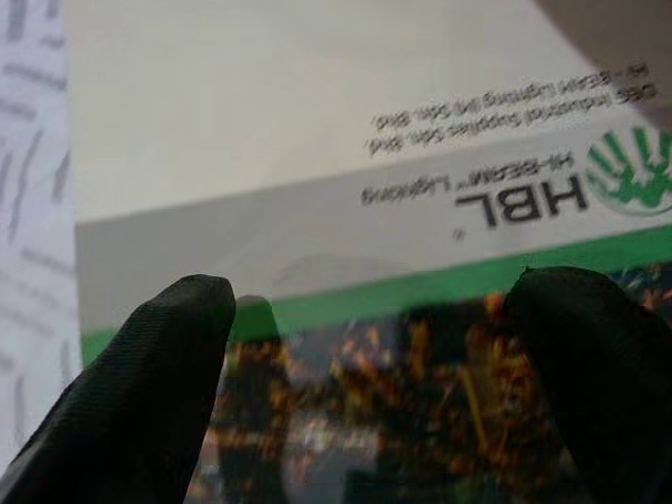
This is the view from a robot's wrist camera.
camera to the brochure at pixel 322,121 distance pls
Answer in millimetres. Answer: 137 millimetres
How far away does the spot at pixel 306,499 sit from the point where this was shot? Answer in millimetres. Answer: 111 millimetres
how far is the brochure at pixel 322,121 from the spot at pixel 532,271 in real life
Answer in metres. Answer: 0.077 metres
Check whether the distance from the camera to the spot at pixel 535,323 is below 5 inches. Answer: yep
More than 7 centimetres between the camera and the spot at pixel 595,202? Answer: yep
